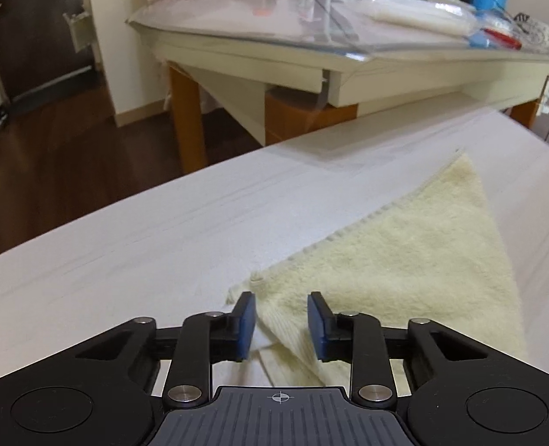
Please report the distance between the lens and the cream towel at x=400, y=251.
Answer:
about 22.8 cm
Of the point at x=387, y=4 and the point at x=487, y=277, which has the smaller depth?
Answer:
the point at x=487, y=277
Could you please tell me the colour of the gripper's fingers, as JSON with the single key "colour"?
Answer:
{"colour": "black"}
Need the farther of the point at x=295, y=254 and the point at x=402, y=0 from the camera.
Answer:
the point at x=402, y=0
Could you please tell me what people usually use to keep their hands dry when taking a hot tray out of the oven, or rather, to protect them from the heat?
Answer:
Oven gloves
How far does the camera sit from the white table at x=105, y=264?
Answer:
about 22.2 cm
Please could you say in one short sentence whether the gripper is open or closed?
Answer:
The gripper is open, with a gap between its fingers.
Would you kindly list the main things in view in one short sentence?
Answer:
There is a pale yellow cloth on a white table, a black gripper, and another table behind with a clear plastic cover and some items on it.
